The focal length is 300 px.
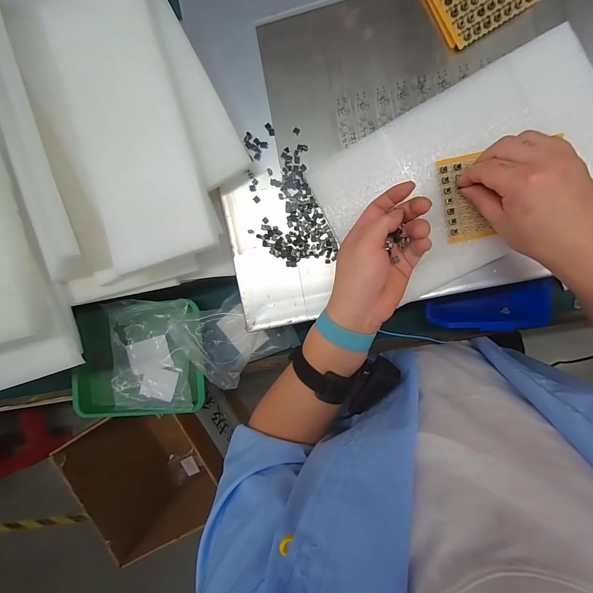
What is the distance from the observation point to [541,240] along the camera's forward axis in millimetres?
252

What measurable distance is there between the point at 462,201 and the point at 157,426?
4.298 ft

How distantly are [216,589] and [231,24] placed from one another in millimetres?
545

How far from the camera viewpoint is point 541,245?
0.834 ft

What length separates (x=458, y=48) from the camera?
0.317m

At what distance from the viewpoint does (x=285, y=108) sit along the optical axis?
34.8 cm

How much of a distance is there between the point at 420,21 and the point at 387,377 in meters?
0.381

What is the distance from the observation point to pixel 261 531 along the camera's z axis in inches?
9.01

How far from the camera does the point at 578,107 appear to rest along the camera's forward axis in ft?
0.991

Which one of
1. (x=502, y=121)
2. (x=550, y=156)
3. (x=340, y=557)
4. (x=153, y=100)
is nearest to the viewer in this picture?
(x=340, y=557)

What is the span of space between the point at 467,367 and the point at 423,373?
0.051 meters

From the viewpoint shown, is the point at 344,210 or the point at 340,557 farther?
the point at 344,210

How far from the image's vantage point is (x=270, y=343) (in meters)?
0.458

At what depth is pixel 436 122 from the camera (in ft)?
1.039

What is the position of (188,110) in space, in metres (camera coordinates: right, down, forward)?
(-0.117, -0.200, 0.322)

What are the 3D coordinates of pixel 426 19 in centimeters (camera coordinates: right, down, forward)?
(13.8, -29.4, 31.7)

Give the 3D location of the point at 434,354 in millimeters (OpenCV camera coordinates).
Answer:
(179, 75, 387)

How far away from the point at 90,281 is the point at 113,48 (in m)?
0.271

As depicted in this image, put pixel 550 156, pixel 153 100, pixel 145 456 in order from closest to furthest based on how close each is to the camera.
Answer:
1. pixel 550 156
2. pixel 153 100
3. pixel 145 456

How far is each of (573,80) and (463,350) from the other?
12.22 inches

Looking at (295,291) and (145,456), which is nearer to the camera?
(295,291)

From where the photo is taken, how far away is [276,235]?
359 millimetres
